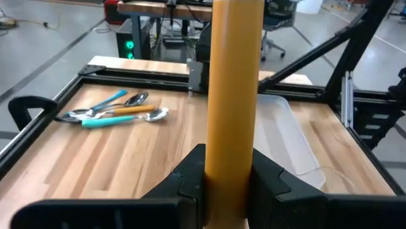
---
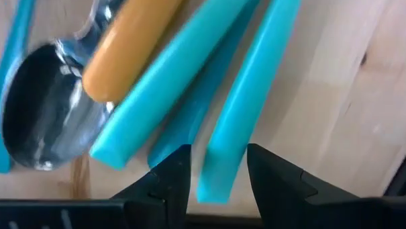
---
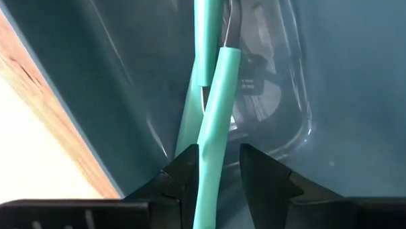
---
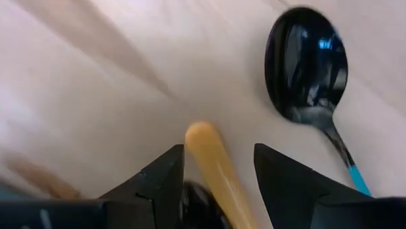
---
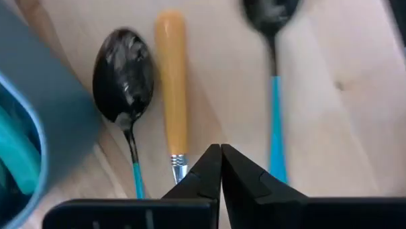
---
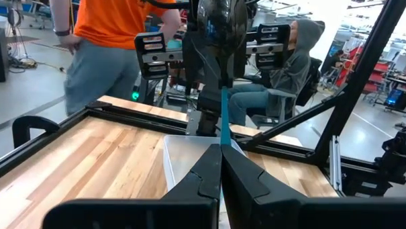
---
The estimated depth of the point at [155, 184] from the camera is four hundred fifty-nine millimetres.
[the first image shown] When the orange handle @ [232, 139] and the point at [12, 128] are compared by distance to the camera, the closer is the orange handle @ [232, 139].
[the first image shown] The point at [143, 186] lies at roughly three hundred eighty-seven millimetres from the camera.
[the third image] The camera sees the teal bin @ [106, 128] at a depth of one hundred sixteen millimetres.
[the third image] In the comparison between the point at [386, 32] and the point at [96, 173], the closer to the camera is the point at [386, 32].
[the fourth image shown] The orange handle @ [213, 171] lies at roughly one hundred thirty millimetres from the camera.
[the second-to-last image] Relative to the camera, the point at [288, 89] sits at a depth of one hundred fifty-five millimetres.
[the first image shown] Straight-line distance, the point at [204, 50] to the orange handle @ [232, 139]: five hundred eleven millimetres.
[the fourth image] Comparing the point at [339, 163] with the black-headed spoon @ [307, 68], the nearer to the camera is the black-headed spoon @ [307, 68].
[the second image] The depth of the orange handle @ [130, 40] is eighty-four millimetres.
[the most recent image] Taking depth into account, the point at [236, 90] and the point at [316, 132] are two thousand ninety-four millimetres apart.
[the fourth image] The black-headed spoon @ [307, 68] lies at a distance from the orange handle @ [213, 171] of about seventy-six millimetres.
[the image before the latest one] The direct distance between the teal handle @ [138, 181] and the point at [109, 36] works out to one hundred three millimetres.
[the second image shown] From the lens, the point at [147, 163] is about one hundred eighteen millimetres away.
